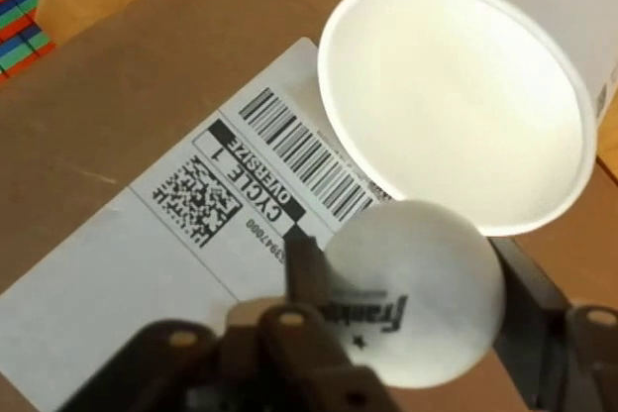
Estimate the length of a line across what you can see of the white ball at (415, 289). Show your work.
Actual size ≈ 3.8 cm
Edges: (407, 202), (425, 388)
Size in the image = √((425 − 407)² + (388 − 202)²) = 187 px
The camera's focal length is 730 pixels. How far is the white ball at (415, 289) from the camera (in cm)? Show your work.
Distance = focal length × actual size ÷ size in the image = 730 × 3.8 ÷ 187 = 14.8 cm
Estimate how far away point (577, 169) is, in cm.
19.2
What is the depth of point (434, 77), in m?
0.24
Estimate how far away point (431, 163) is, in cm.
24.0
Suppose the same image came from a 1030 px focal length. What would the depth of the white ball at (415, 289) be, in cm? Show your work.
Distance = focal length × actual size ÷ size in the image = 1030 × 3.8 ÷ 187 = 20.9 cm
